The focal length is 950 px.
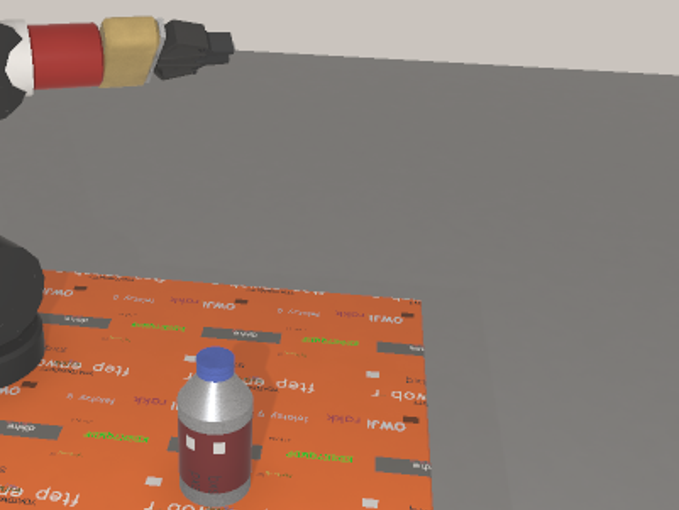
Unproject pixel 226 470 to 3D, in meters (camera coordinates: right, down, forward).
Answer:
(-0.090, 0.172, 0.750)

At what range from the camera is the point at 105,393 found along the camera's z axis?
0.886 meters

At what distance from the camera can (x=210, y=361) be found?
0.726 m

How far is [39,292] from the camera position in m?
0.889

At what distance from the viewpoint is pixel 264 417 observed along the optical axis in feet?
2.867

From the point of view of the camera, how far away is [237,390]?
0.737 m

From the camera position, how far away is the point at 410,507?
30.96 inches

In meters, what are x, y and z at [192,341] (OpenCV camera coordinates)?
(-0.152, 0.089, 0.974)

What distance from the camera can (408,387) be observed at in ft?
3.061

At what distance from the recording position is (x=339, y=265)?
297.8 cm

